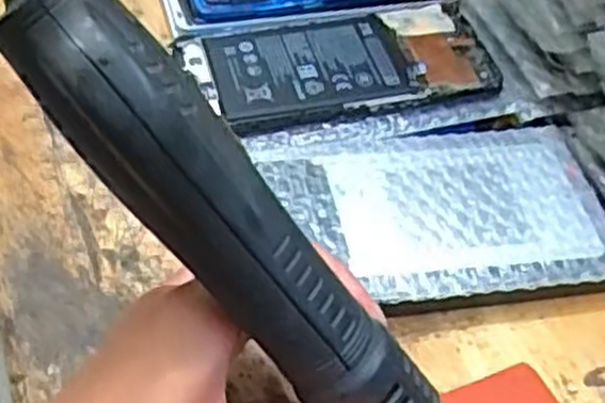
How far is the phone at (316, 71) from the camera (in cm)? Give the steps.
Edge pixels: (201, 89), (487, 52)
Real span parallel to the image plane: about 15.2 cm
Span in pixels = sqrt((487 - 201)^2 + (89 - 52)^2) = 288 px
Focal length: about 830 px
Distance from the camera = focal length * real span / span in pixels = 830 * 15.2 / 288 = 43.8 cm
